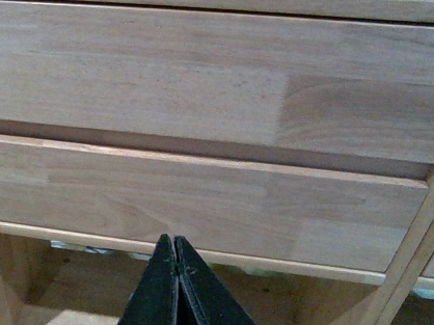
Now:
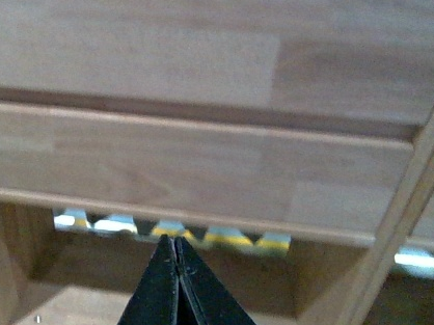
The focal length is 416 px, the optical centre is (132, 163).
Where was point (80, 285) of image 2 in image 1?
[76, 309]
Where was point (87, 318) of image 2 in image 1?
out of view
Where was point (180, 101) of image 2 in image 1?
[180, 136]
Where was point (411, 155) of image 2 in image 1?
[426, 194]
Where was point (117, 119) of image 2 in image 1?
[114, 154]
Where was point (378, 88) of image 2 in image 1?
[391, 127]
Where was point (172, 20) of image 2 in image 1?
[173, 53]
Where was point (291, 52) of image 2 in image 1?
[299, 88]
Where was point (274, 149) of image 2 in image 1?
[280, 186]
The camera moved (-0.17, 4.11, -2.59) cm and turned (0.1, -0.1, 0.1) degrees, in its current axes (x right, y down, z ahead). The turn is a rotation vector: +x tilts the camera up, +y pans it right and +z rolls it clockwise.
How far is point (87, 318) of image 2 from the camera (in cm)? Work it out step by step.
Match in image 1: out of view, so can't triangulate
Estimated depth ≈ 80.5 cm
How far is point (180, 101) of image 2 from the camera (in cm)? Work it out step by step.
Match in image 1: (180, 136)
Lens distortion: small
Without the rotation = (180, 136) rotated by (-0.1, 0.1, -0.1) degrees = (181, 137)
Shift in y = 137 - 101 = 36 px
Pixels from centre = 137 - 163 = -26 px
Depth = (focal length · move down - pixels from centre · move ahead) / shift = (416 · 4.11 - (-26) · (-2.59)) / 36 = (1709.76 - 67.34) / 36 = 1642.42 / 36 = 45.6 cm
